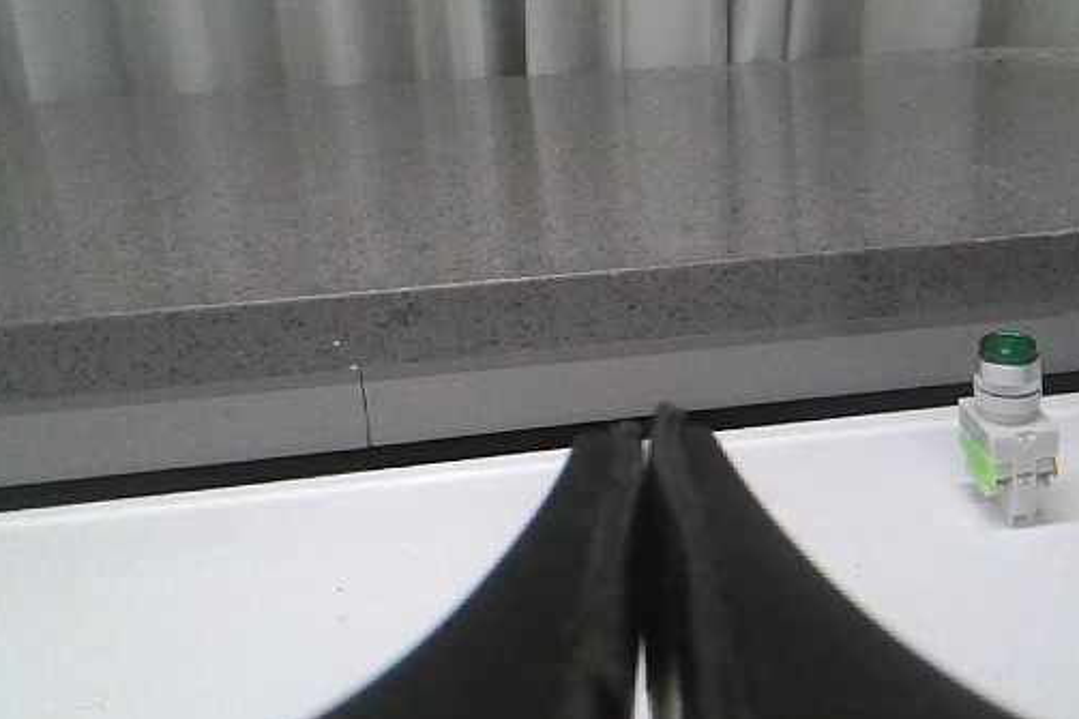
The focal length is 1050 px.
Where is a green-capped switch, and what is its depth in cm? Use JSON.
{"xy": [1004, 456], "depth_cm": 44.9}
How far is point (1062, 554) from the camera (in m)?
0.444
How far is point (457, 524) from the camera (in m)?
0.484
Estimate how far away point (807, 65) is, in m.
1.108
